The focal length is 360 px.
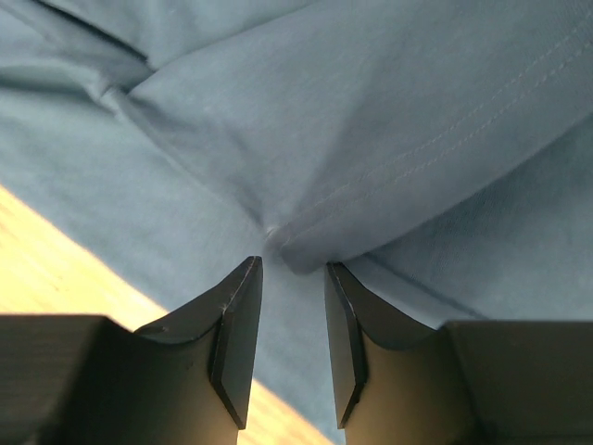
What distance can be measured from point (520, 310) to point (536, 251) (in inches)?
0.98

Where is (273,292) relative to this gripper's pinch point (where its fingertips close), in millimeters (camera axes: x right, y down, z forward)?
(-9, 16, 27)

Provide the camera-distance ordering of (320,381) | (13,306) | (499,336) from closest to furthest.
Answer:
(499,336) → (320,381) → (13,306)

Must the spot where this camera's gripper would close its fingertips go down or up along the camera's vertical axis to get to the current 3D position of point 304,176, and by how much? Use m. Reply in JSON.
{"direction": "up", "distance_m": 0.036}

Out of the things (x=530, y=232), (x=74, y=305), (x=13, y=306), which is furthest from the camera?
(x=13, y=306)

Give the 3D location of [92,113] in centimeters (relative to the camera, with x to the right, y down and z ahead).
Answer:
(-10.1, -5.3, 17.6)

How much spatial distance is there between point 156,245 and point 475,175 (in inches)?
6.09

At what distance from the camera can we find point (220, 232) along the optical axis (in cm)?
17.4

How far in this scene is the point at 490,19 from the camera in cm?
10.4

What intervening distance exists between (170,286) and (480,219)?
156 millimetres

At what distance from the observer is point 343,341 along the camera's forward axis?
0.279 feet

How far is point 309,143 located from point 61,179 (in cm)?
15.3

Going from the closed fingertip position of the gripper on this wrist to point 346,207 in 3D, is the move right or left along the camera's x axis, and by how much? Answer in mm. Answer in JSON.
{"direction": "right", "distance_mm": 22}

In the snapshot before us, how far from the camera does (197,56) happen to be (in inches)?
5.58

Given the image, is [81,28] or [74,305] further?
[74,305]

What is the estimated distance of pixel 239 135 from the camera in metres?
0.15

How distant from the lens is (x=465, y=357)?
0.03m

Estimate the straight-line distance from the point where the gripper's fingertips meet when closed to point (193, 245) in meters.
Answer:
0.06

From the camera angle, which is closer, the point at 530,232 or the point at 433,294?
the point at 530,232

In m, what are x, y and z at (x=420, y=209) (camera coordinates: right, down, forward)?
(0.045, -0.004, 0.132)

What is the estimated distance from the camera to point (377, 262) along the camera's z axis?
0.494 feet

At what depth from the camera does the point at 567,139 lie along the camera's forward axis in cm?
10.9

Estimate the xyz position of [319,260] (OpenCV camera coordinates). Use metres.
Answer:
(0.009, 0.017, 0.157)

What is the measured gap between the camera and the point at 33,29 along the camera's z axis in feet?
0.51

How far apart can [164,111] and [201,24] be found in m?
0.04

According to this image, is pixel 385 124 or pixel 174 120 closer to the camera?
pixel 385 124

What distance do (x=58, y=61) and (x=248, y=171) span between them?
0.10 metres
